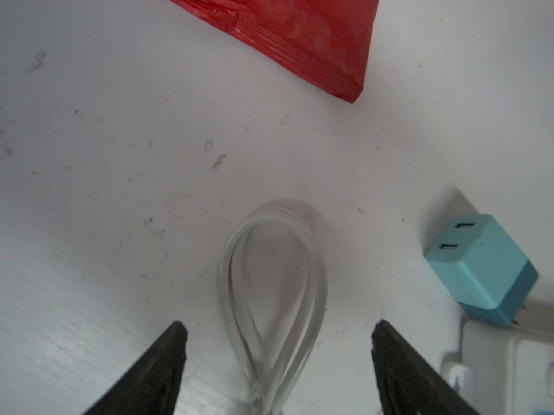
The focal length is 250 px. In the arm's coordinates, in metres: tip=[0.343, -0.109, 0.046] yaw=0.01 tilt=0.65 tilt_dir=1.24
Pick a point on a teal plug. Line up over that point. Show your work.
Teal plug: at (487, 273)
Going straight down, the gripper lands at: (257, 305)
Error right in the picture ≈ 0.124 m
Error up in the picture ≈ 0.015 m
Picture right, in the arm's axes = (cos(yaw), sin(yaw)) = (cos(0.01), sin(0.01)) = (1.000, 0.010)
Picture up, in the arm's axes = (-sin(yaw), cos(yaw)) = (-0.010, 1.000)
Move = error right · picture right + error up · picture up = 0.124 · (1.000, 0.010) + 0.015 · (-0.010, 1.000) = (0.124, 0.016) m
Target = tip + move = (0.343, -0.109) + (0.124, 0.016) = (0.467, -0.093) m
Distance to move = √(0.124² + 0.016²) = 0.125 m
Already lined up (within 0.02 m)? 0.125 ≥ 0.02, so no
